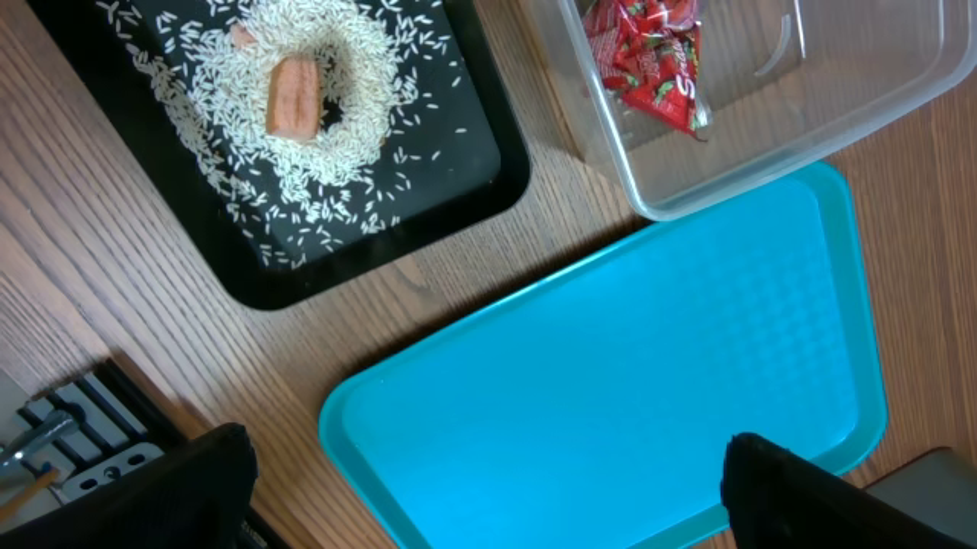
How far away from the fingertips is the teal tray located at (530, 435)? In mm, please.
310 mm away.
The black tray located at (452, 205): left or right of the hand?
Pretty sure it's left.
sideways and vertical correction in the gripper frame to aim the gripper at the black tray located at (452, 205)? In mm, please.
The gripper should go 24 mm to the left and 26 mm down.
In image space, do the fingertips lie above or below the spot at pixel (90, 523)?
The fingertips appear above the spot at pixel (90, 523) in the photo.
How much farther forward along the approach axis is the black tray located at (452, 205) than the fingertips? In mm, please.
Roughly 232 mm.
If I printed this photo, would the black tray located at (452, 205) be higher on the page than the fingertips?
Yes.
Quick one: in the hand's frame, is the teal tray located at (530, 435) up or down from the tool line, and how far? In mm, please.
The TCP, moving up or down in the gripper's own frame to center on the teal tray located at (530, 435), needs to go 212 mm down.
